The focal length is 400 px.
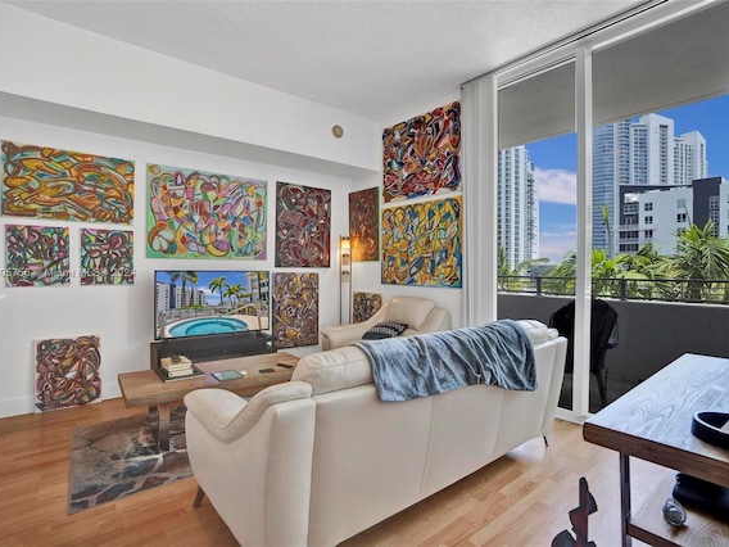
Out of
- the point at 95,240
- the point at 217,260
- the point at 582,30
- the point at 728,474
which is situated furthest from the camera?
the point at 217,260

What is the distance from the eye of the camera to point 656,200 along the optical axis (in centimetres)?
315

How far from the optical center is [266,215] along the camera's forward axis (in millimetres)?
4762

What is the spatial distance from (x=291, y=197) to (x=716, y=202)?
410cm

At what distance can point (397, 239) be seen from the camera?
4.75 metres

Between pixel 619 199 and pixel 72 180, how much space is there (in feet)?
15.7

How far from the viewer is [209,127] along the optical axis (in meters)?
3.79

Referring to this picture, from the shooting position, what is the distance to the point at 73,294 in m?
3.68

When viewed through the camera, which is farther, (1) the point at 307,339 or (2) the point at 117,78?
(1) the point at 307,339

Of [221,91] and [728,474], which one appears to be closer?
[728,474]

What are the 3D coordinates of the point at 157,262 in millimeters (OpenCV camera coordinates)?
(-2068, -109, 4082)

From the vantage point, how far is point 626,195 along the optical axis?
130 inches

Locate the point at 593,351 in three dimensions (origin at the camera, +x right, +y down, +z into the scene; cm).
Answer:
(195, 66, 328)

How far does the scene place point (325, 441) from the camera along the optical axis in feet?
4.90

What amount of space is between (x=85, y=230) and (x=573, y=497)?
4.26 metres

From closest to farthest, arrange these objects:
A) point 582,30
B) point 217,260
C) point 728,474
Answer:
point 728,474, point 582,30, point 217,260

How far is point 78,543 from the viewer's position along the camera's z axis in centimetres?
181

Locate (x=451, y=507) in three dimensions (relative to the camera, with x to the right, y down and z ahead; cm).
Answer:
(44, 118, 199)

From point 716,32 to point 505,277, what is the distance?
2650 mm

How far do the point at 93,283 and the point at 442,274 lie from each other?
335 centimetres

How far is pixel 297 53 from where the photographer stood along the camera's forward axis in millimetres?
3459

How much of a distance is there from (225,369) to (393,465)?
1881 millimetres
